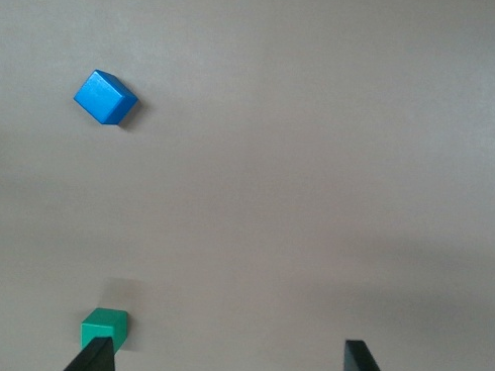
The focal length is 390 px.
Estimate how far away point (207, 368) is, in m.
0.616
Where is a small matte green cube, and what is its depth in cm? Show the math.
Position in the image: (105, 321)
Endpoints: (82, 326), (126, 331)
Span in pixels = √((126 - 82)² + (331 - 326)²) = 44 px
Physical span ≈ 6.5 cm
Distance from the camera = focal length · physical span / span in pixels = 390 · 6.5 / 44 = 57.6 cm
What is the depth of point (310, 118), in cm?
53.4
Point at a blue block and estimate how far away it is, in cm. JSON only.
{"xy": [107, 99], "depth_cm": 49.2}
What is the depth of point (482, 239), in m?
0.555
